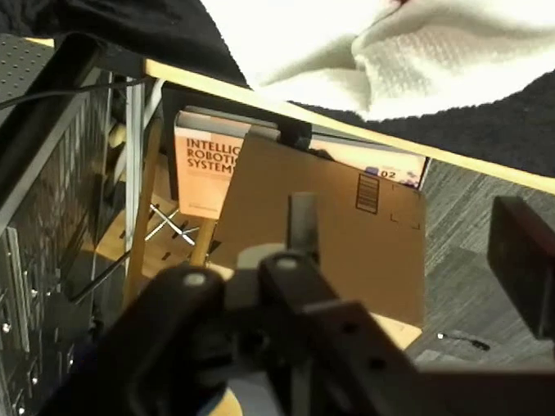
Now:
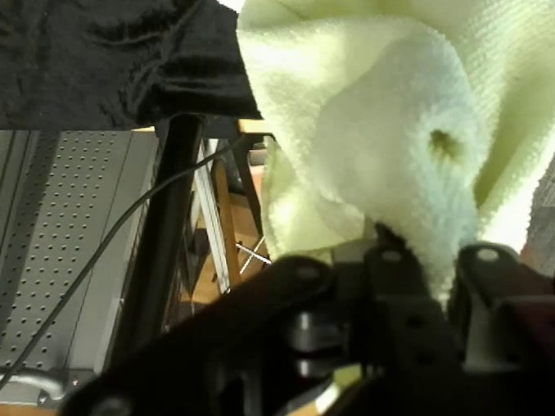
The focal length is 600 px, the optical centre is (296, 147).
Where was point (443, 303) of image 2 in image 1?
moved
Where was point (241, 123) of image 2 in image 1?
[148, 63]
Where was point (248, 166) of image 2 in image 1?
[173, 126]
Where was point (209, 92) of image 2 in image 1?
[117, 19]
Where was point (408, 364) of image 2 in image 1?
on the gripper
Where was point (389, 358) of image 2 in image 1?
on the gripper
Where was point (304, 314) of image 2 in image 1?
on the gripper
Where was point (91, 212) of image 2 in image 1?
hidden
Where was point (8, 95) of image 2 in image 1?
out of view
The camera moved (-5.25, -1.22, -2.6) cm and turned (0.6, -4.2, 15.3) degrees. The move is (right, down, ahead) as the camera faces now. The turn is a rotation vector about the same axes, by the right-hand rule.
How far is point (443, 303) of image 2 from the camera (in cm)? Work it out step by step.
In image 1: it moved, so can't triangulate
Estimated depth ≈ 14.1 cm
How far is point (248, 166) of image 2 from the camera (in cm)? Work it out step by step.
In image 1: (173, 126)
Lens distortion: small
Without the rotation = (173, 126) rotated by (-0.6, 4.2, -15.3) degrees = (217, 159)
Shift in x = 217 - 248 = -31 px
Pixels from centre = 217 - 296 = -79 px
Depth = (focal length × move right - pixels from centre × move ahead) / shift = (600 × (-5.25) - (-79) × (-2.6)) / (-31) = (-3150 - 205.4) / (-31) = -3355.4 / (-31) = 108.2 cm
